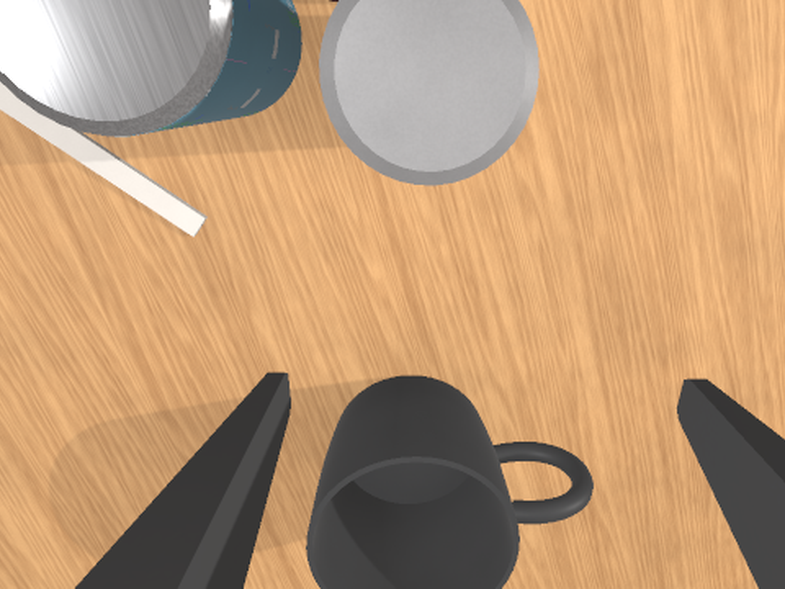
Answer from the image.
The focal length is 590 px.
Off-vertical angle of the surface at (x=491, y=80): 90 degrees
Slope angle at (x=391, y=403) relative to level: 87 degrees
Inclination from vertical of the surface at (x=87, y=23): 90 degrees
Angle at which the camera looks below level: 71 degrees
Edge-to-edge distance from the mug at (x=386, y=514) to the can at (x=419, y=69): 11.5 centimeters
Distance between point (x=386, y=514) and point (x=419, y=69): 25.6 centimeters
